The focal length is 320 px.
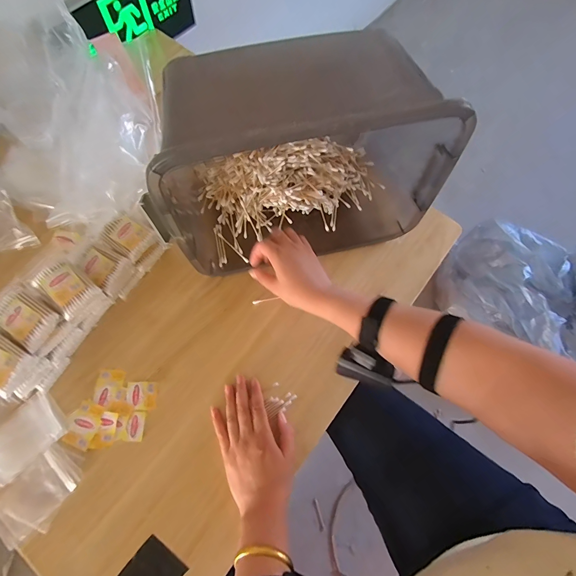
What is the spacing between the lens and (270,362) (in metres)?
0.492

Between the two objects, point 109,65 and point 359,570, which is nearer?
point 109,65

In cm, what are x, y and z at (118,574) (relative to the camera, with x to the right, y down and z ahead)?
(-21.1, 35.7, 40.4)

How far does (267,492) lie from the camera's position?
397mm

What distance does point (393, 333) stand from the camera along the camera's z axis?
35.7cm

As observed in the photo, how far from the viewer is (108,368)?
1.577 feet

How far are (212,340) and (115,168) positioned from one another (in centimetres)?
30.7

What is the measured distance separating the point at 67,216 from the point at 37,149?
0.125 m

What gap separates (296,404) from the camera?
46.7cm

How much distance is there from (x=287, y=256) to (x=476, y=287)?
2.463ft

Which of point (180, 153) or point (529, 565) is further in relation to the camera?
point (180, 153)

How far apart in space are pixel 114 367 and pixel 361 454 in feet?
1.281

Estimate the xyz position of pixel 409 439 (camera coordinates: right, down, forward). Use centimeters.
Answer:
(17.0, 21.2, 45.3)

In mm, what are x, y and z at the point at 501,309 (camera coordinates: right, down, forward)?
(591, 61, 894)

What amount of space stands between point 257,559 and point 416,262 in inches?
17.97

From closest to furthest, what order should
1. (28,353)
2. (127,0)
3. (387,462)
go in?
(28,353)
(387,462)
(127,0)

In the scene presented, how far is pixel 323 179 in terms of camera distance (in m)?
0.525

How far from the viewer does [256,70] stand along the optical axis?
0.414 meters

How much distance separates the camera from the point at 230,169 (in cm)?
50.4

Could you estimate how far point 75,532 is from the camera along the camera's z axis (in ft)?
1.360

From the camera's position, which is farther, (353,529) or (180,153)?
(353,529)

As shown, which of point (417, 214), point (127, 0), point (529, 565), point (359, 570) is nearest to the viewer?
point (529, 565)

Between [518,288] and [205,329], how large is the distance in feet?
2.808
